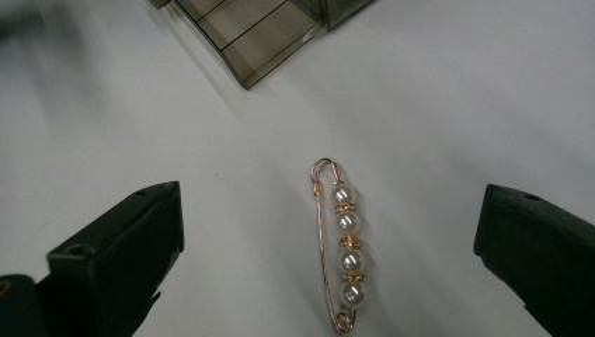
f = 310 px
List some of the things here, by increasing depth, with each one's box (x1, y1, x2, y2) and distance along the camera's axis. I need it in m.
pearl safety pin brooch: [310, 159, 366, 333], 0.126 m
transparent grey plastic box: [150, 0, 373, 88], 0.199 m

